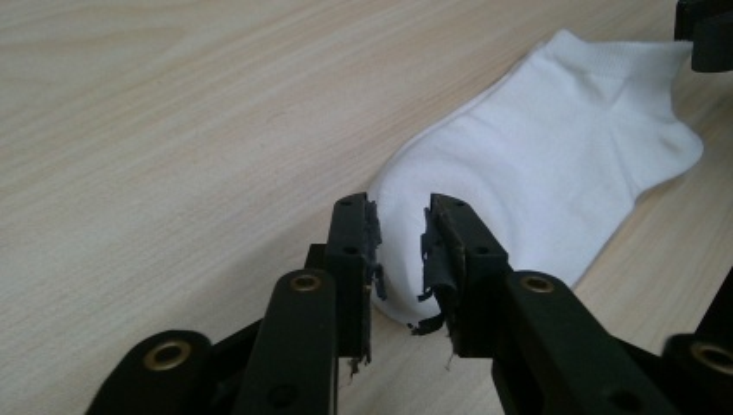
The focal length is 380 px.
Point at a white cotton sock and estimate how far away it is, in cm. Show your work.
Position in the image: (548, 153)
Opposite edges: (476, 98), (594, 258)
Span in the image = sqrt((594 - 476)^2 + (258 - 98)^2) = 199 px
Real span: about 8.9 cm
Depth = focal length * real span / span in the image = 380 * 8.9 / 199 = 17.0 cm
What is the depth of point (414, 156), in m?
0.140
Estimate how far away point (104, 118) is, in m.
0.139
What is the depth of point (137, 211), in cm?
12.7
